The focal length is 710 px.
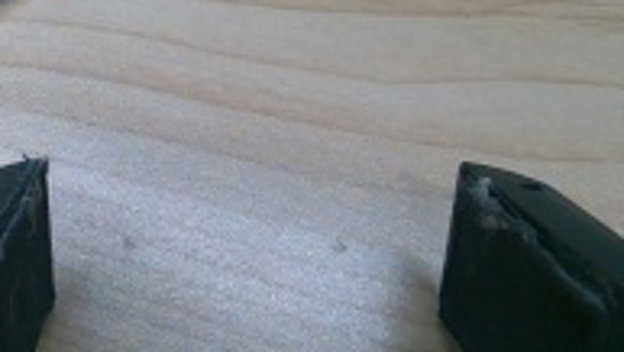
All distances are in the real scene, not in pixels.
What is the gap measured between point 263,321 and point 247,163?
28 mm

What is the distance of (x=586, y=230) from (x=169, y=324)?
5.8 centimetres

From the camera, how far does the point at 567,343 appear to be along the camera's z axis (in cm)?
7.4

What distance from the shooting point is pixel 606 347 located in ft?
0.229

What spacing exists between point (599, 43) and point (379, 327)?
75 millimetres

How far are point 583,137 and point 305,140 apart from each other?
0.162 ft

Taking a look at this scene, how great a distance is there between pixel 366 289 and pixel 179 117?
0.143 feet

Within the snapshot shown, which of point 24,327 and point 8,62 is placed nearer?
point 24,327

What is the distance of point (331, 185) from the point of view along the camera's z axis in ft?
0.396

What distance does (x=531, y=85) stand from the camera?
5.43 inches

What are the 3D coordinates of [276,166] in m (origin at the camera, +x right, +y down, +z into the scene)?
(-0.006, -0.002, 0.121)

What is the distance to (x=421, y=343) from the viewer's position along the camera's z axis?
0.109 meters

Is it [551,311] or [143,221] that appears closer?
[551,311]

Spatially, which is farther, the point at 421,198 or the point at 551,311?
the point at 421,198

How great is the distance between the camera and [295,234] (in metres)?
0.115

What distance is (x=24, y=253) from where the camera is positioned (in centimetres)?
7.7

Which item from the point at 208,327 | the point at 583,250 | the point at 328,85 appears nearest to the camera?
the point at 583,250

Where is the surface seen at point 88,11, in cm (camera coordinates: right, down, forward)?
(-4.3, -3.2, 13.2)

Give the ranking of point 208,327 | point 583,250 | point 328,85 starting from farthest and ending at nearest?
1. point 328,85
2. point 208,327
3. point 583,250

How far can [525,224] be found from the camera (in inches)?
3.26

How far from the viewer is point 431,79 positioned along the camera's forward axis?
13.5cm

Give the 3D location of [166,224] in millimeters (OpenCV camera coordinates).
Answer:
(-24, 8, 112)
